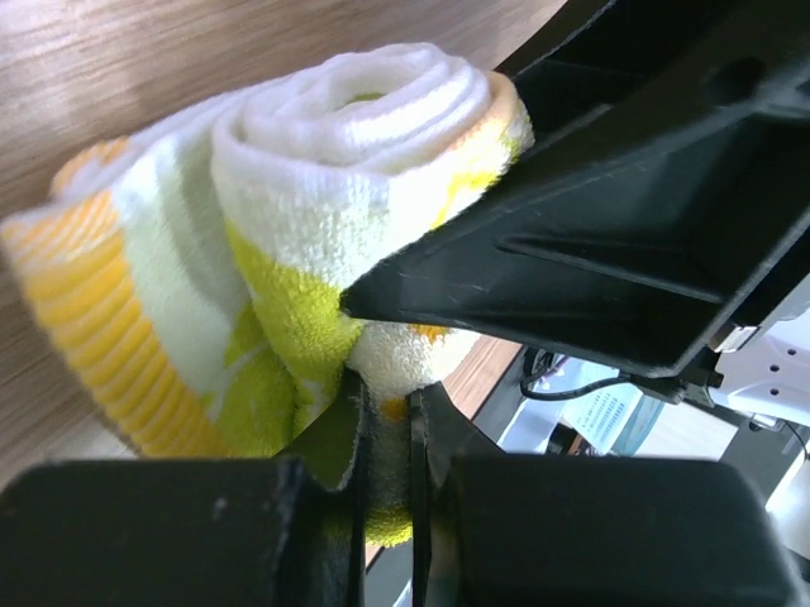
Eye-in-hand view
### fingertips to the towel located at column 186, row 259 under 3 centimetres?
no

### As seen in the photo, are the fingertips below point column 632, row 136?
yes

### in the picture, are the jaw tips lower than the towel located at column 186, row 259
yes

